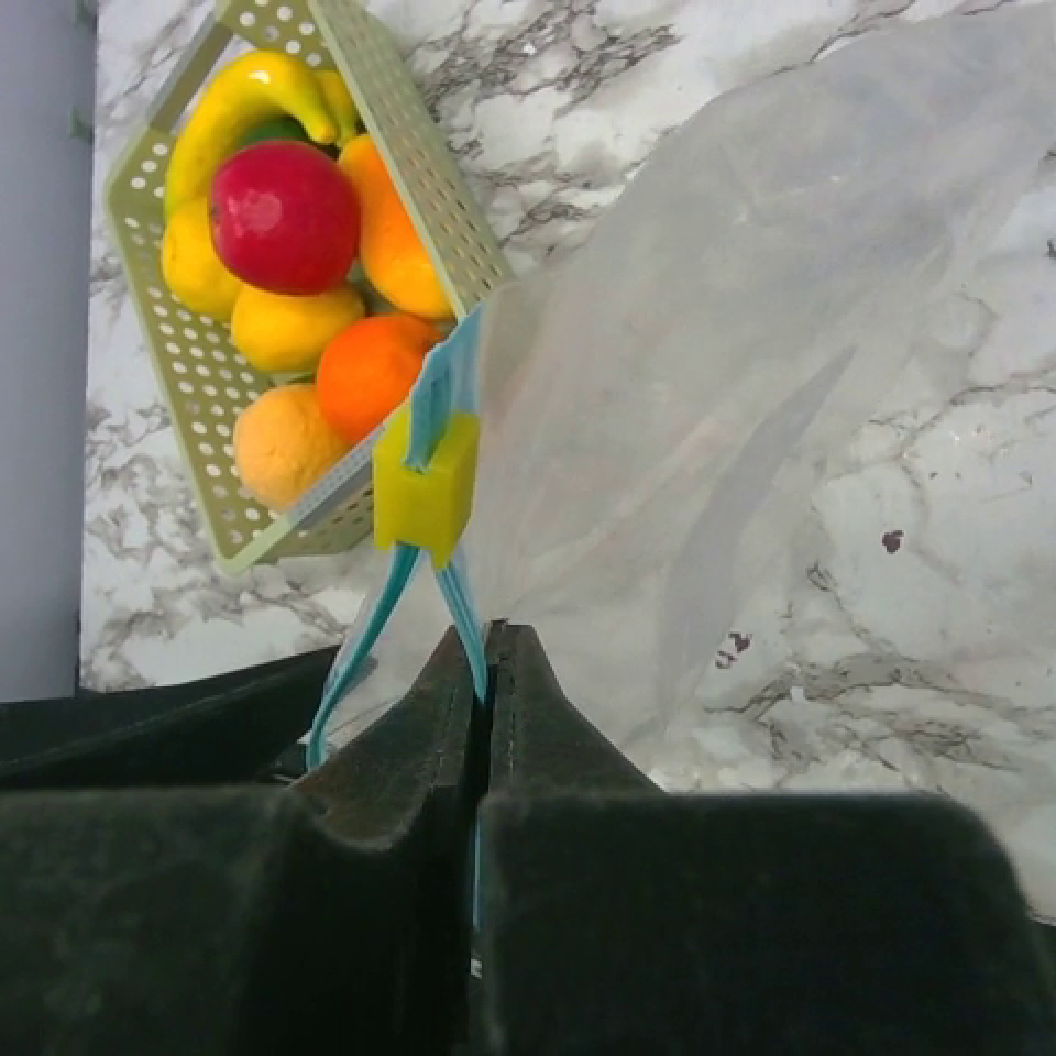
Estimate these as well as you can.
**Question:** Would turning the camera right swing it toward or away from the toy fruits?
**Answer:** away from

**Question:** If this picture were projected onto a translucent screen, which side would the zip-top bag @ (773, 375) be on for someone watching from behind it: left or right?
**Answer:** left

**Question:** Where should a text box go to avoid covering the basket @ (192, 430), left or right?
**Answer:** right

